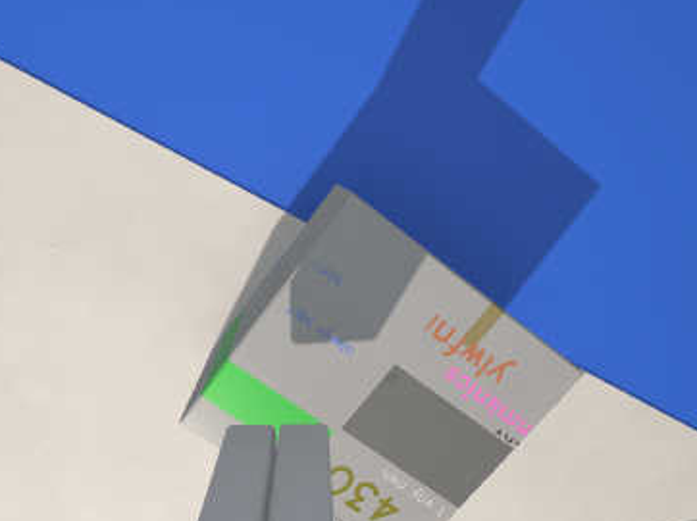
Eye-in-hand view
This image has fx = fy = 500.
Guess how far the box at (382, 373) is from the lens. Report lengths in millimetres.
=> 158 mm
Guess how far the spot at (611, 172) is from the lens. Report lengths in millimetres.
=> 225 mm
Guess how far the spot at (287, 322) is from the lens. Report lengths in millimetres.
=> 152 mm
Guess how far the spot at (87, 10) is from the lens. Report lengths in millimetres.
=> 192 mm
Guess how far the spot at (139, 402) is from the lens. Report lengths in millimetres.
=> 221 mm
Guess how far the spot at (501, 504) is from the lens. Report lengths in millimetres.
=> 250 mm
